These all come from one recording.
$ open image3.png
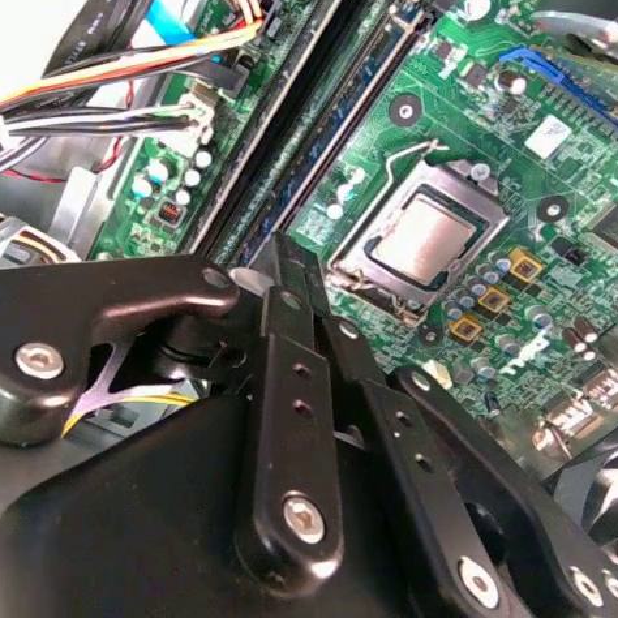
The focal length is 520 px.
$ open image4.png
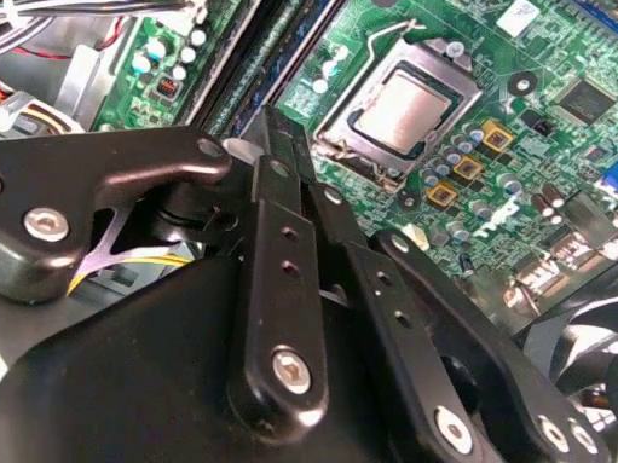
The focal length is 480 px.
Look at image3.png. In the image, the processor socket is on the right.
